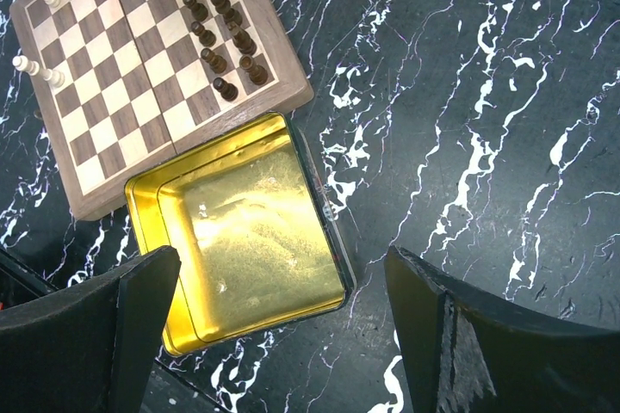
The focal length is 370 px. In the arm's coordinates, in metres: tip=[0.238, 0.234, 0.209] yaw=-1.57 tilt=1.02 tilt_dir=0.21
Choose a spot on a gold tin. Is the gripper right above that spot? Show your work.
Gold tin: pixel (226, 204)
Spot straight below the gripper: (357, 252)
Offset right in the picture ≈ -0.129 m
Offset up in the picture ≈ 0.049 m
Picture right, in the arm's axes = (cos(yaw), sin(yaw)) = (cos(-1.57), sin(-1.57)) = (0.001, -1.000)
Picture up, in the arm's axes = (-sin(yaw), cos(yaw)) = (1.000, 0.001)
Move = offset right × picture right + offset up × picture up = -0.129 × (0.001, -1.000) + 0.049 × (1.000, 0.001) = (0.049, 0.129) m
New position = tip + move = (0.238, 0.234) + (0.049, 0.129) = (0.287, 0.363) m
Distance to move = √(0.049² + 0.129²) = 0.138 m
Lined up (within 0.02 m)? 0.138 ≥ 0.02, so no
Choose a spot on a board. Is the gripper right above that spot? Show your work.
Board: pixel (137, 107)
Spot straight below the gripper: (357, 252)
Offset right in the picture ≈ -0.217 m
Offset up in the picture ≈ 0.150 m
Picture right, in the arm's axes = (cos(yaw), sin(yaw)) = (cos(-1.57), sin(-1.57)) = (0.001, -1.000)
Picture up, in the arm's axes = (-sin(yaw), cos(yaw)) = (1.000, 0.001)
Move = offset right × picture right + offset up × picture up = -0.217 × (0.001, -1.000) + 0.150 × (1.000, 0.001) = (0.150, 0.217) m
New position = tip + move = (0.238, 0.234) + (0.150, 0.217) = (0.388, 0.451) m
Distance to move = √(0.150² + 0.217²) = 0.264 m
Lined up (within 0.02 m)? 0.264 ≥ 0.02, so no
